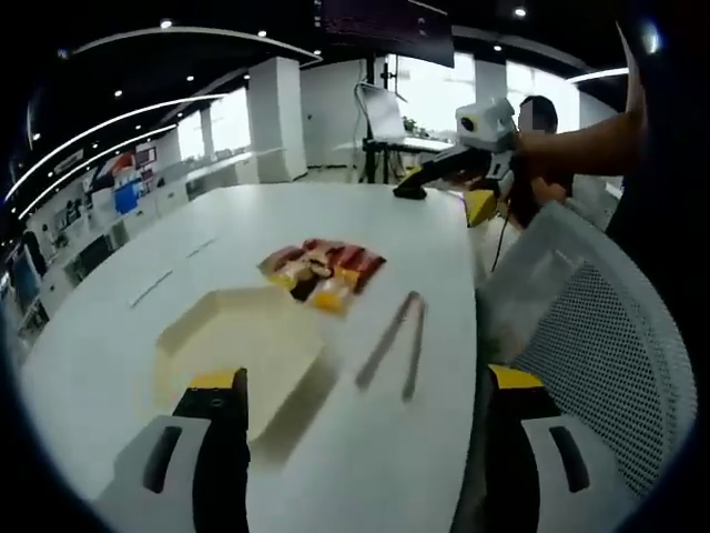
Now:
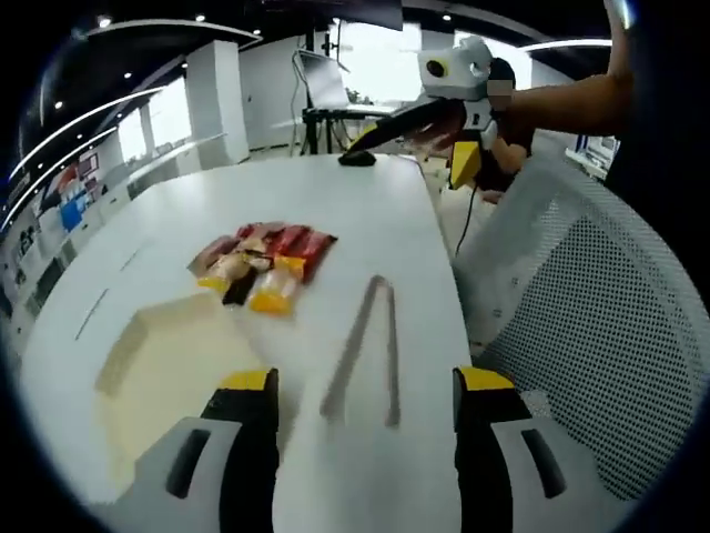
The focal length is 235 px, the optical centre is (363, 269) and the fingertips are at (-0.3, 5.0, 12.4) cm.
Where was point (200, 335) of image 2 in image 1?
[265, 318]
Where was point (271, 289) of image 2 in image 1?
[329, 292]
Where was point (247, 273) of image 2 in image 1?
[311, 278]
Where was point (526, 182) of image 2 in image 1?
[539, 224]
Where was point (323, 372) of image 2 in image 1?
[361, 355]
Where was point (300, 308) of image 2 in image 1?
[351, 309]
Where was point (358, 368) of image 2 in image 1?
[388, 356]
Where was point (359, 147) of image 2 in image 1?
[409, 185]
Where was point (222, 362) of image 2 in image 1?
[282, 340]
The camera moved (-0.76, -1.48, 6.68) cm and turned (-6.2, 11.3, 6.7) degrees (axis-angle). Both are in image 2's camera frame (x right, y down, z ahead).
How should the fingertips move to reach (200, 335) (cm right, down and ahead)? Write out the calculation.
In image 1: (265, 318)
Lens distortion: too large to triangulate
Depth by eye ≈ 18.2 cm
Right of the camera ≈ -15.9 cm
Down from the camera ≈ 6.4 cm
From the fingertips = (right, down, depth) − fingertips = (-15.9, 6.4, 18.2) − (-0.3, 5.0, 12.4) = (-15.6, 1.4, 5.8) cm
Between the fingers? no
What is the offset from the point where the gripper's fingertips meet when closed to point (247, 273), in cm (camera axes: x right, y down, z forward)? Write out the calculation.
In image 1: (311, 278)
Lens distortion: too large to triangulate
Depth by eye ≈ 24.7 cm
Right of the camera ≈ -13.3 cm
Down from the camera ≈ 0.5 cm
From the fingertips = (right, down, depth) − fingertips = (-13.3, 0.5, 24.7) − (-0.3, 5.0, 12.4) = (-13.0, -4.5, 12.3) cm
Between the fingers? no
